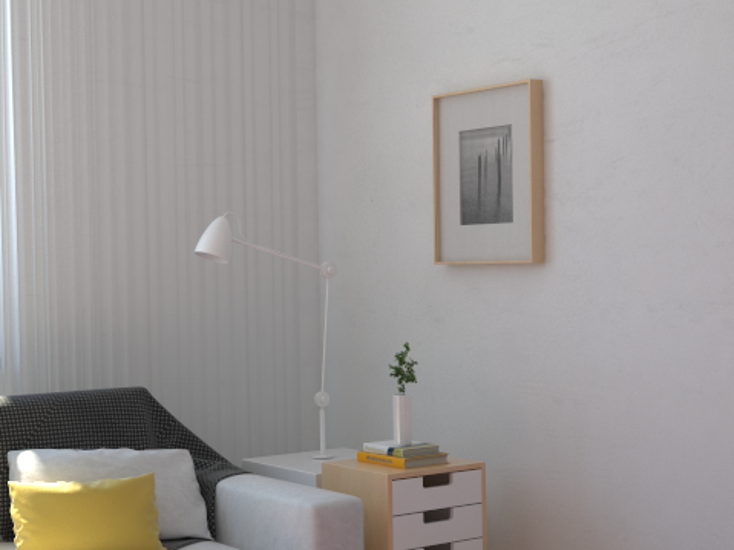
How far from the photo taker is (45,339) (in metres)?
4.08

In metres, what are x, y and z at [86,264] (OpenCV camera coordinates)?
(-0.87, -0.03, 4.19)

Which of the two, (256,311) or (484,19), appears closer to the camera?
(484,19)

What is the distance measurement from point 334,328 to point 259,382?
1.17 ft

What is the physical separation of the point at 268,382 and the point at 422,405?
55 cm

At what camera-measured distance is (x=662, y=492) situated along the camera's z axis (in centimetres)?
360

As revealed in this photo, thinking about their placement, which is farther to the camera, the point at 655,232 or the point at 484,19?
the point at 484,19

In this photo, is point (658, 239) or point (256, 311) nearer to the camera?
point (658, 239)

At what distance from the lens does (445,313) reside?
169 inches

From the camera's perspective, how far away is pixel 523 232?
3.94 metres

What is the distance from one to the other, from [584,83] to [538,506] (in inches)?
48.0

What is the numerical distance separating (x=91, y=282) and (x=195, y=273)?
0.38 m

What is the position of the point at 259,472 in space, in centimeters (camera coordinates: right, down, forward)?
(-33, 60, 413)

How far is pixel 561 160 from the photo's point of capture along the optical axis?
3.88 meters

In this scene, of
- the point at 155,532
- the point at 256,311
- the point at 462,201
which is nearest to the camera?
the point at 155,532

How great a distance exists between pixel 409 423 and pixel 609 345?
1.92ft

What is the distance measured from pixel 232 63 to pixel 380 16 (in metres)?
0.52

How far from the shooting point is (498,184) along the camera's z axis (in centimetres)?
402

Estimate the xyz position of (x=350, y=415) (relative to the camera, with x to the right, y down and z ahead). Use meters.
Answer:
(-0.06, 0.49, 4.68)

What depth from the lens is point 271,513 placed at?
355 centimetres

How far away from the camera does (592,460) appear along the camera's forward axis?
3.80 m

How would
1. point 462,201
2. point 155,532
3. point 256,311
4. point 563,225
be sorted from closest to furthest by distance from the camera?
point 155,532 → point 563,225 → point 462,201 → point 256,311

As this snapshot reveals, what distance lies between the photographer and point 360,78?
460 cm
